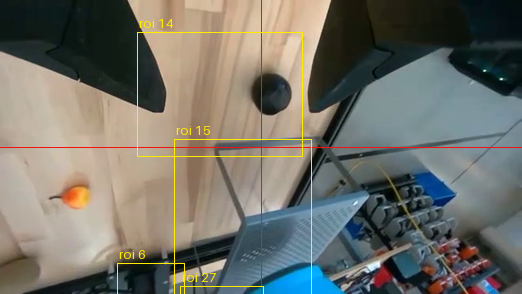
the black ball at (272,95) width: 55 millimeters
